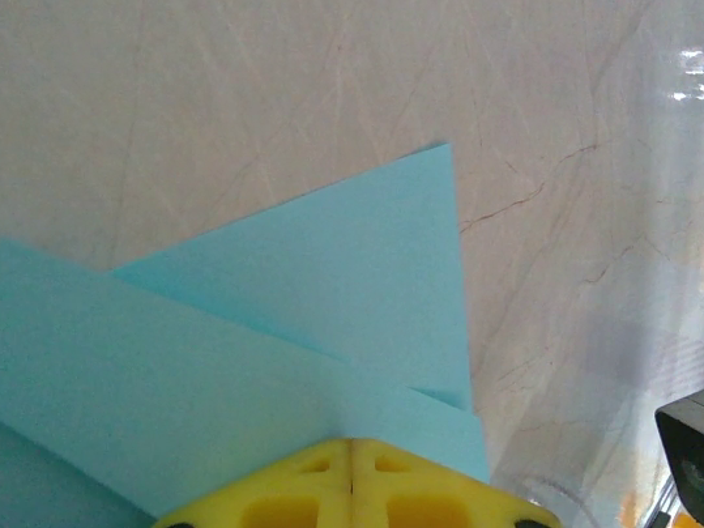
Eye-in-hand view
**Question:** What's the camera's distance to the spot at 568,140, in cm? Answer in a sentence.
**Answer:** The spot at 568,140 appears at a camera distance of 14.1 cm.

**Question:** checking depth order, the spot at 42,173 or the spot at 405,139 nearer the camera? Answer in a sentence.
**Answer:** Of the spot at 42,173 and the spot at 405,139, the shallower in depth is the spot at 42,173.

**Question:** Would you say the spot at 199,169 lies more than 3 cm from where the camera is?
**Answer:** yes

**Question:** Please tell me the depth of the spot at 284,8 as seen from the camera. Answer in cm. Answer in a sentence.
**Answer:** The range from the camera to the spot at 284,8 is 6.6 cm.

